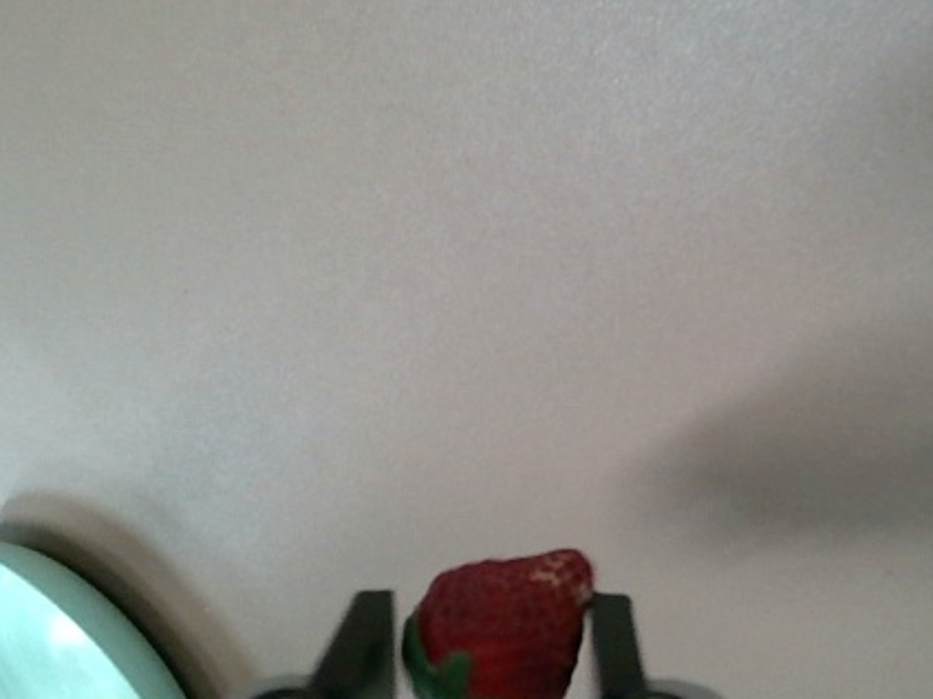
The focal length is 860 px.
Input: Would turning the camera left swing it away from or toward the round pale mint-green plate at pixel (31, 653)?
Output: Toward
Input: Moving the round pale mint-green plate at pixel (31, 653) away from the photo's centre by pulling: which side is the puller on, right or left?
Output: Left
